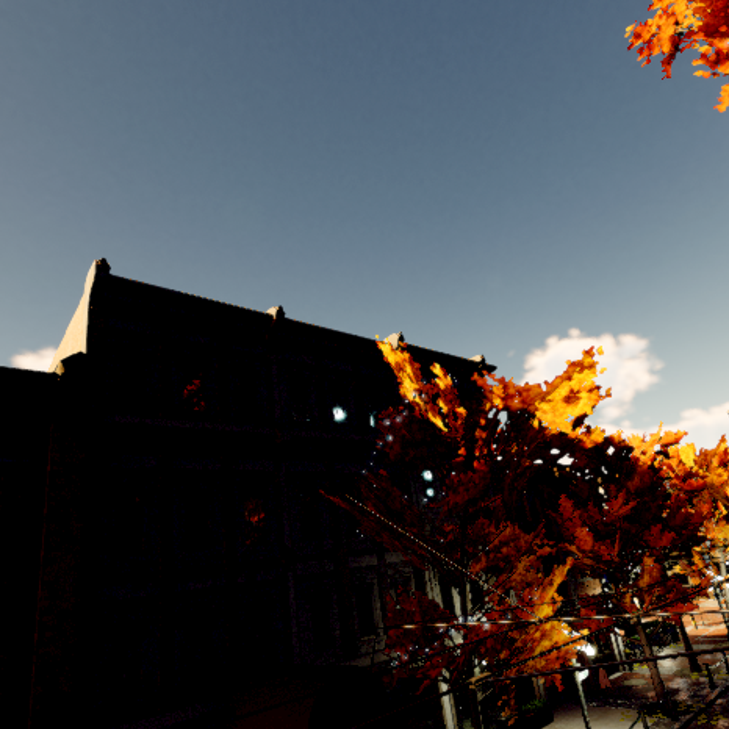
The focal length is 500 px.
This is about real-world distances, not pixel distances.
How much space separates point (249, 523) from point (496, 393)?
7690mm

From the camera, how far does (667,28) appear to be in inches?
417

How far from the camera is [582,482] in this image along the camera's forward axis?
19.6 m

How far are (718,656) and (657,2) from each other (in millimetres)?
25958

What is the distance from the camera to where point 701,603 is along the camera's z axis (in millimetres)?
37225

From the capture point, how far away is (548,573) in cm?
2094

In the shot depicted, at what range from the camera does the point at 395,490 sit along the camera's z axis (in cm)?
1294

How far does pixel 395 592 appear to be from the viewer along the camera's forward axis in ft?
51.8

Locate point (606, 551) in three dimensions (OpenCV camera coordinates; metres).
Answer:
(8.64, 6.71, 16.81)

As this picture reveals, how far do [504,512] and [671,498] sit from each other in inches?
565

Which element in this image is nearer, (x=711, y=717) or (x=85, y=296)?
(x=85, y=296)

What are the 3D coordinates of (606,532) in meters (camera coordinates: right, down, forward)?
(9.62, 6.72, 18.78)

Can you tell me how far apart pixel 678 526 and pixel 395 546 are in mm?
11829

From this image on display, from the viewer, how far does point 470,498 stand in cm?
1170

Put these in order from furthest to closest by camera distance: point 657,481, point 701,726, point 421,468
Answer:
point 657,481 > point 701,726 > point 421,468

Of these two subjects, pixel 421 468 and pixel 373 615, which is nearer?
pixel 421 468

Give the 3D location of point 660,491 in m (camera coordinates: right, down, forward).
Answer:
(11.14, 4.83, 17.73)

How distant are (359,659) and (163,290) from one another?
462 inches

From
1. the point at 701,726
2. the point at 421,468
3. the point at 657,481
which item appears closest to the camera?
the point at 421,468

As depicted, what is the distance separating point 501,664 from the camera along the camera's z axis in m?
16.9

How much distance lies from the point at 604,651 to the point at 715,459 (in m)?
11.0

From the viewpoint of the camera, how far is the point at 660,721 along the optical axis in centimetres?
1488

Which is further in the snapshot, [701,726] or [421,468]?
[701,726]
